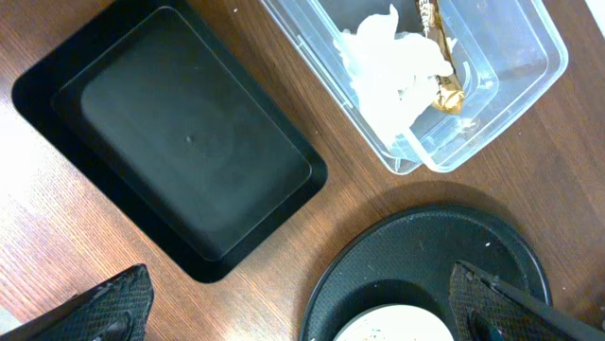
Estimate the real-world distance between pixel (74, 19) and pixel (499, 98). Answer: 48.0 centimeters
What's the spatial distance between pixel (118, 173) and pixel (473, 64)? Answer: 45.0 centimeters
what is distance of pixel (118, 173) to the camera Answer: 33.6 centimeters
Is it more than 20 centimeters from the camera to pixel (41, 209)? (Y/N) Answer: Y
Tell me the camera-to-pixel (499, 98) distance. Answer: 36.5 centimeters
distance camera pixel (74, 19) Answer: 31.4 centimeters
